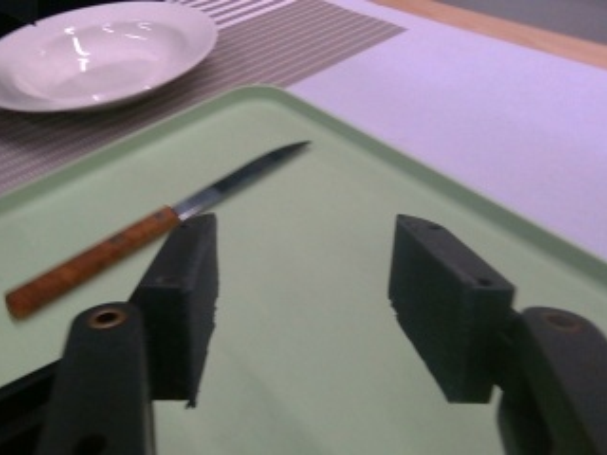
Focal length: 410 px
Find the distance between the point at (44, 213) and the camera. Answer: 25.1 centimetres.
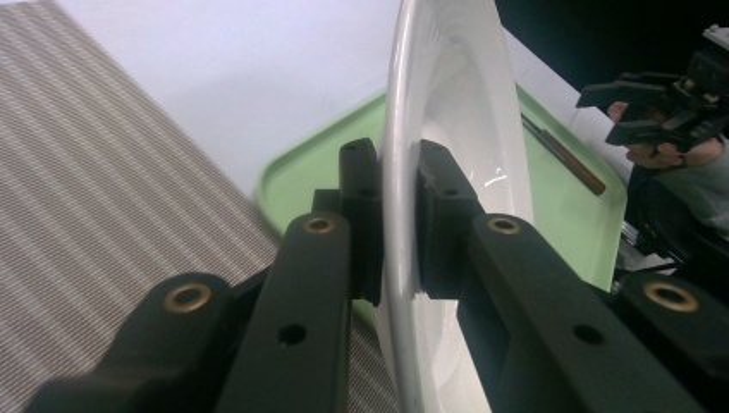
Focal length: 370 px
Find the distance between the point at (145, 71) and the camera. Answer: 25.2 centimetres.
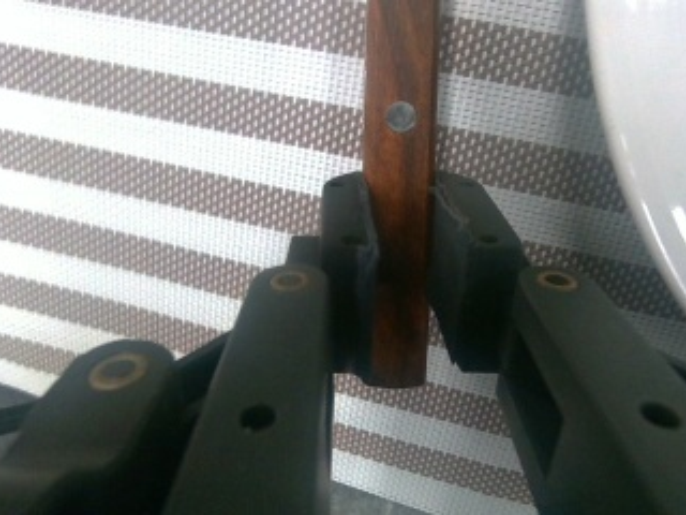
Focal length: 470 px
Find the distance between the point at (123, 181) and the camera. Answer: 12.9 centimetres.
